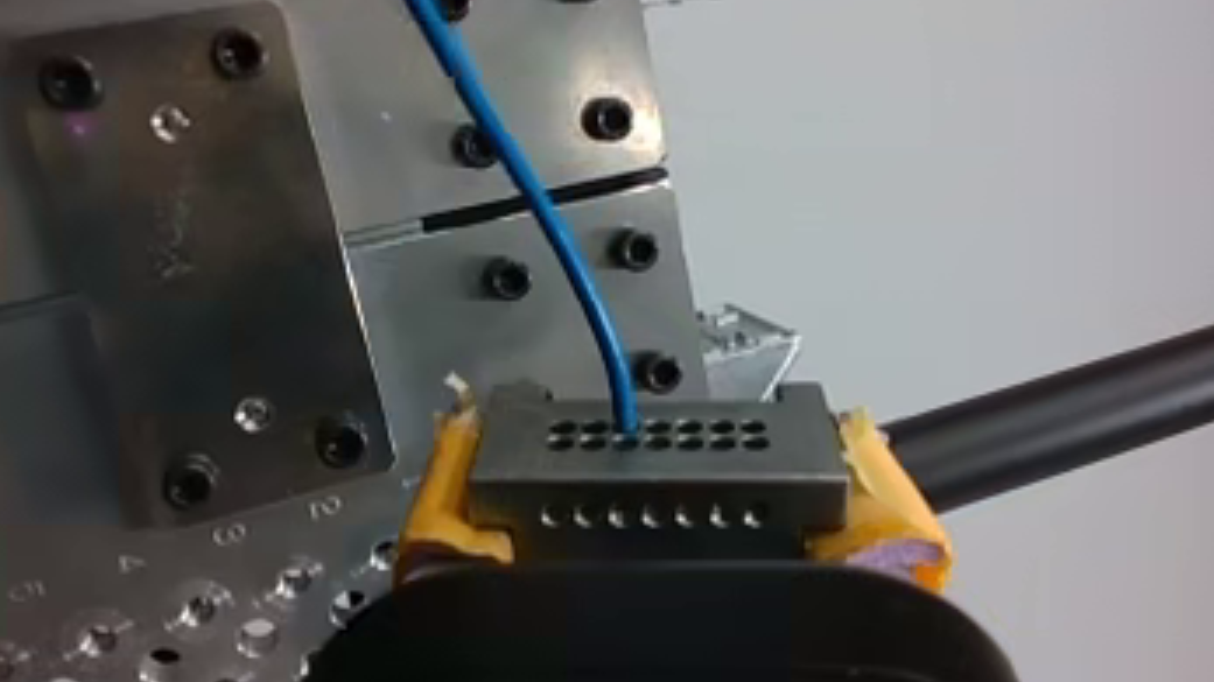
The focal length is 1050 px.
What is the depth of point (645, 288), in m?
0.243
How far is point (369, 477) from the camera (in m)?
0.228
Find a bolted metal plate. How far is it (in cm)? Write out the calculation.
Location: (197, 229)
Opposite edges: (143, 23), (262, 501)
Apparent size = sqrt((262 - 143)^2 + (501 - 23)^2) = 493 px
Actual size: about 9.8 cm
Distance from the camera = focal length * actual size / apparent size = 1050 * 9.8 / 493 = 20.9 cm
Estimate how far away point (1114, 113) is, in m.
1.008
